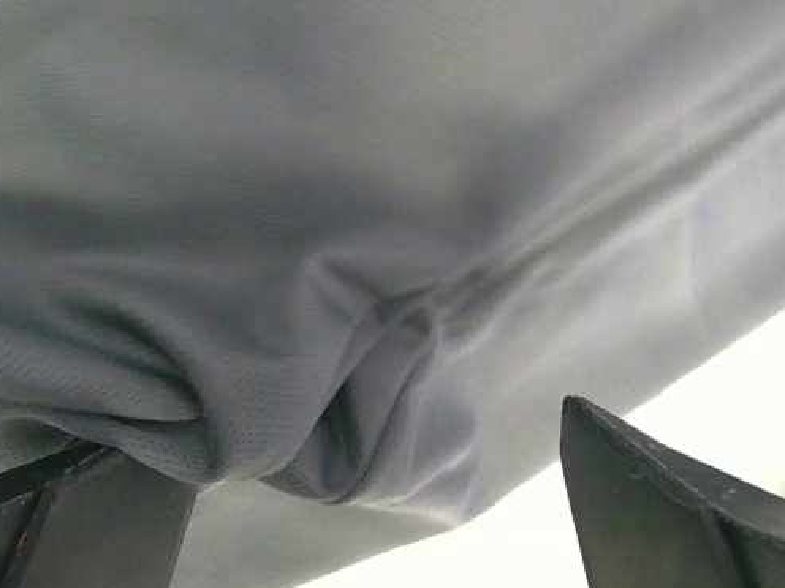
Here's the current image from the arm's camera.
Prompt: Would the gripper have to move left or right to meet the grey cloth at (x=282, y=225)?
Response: The answer is left.

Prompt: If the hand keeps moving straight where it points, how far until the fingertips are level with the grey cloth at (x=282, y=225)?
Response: That'd be 1.4 cm.

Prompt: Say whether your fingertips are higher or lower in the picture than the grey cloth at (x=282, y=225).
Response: The fingertips are lower in the picture.

